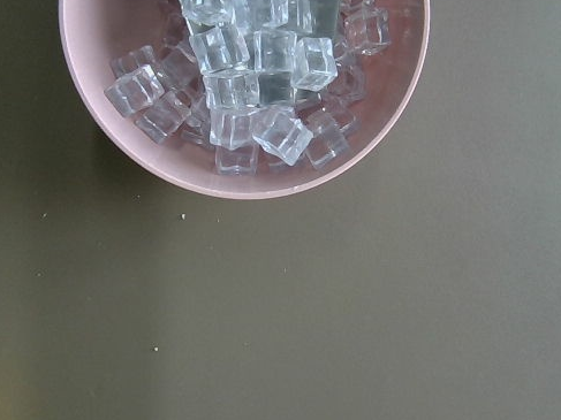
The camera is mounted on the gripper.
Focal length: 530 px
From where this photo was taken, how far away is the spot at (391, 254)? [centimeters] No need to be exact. 40 centimeters
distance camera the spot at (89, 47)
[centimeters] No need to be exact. 30 centimeters
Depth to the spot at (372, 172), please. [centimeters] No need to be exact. 39 centimeters
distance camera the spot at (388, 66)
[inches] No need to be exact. 13 inches
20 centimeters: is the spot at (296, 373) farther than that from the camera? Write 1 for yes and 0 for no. 1
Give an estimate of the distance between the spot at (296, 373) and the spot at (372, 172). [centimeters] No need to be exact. 16 centimeters
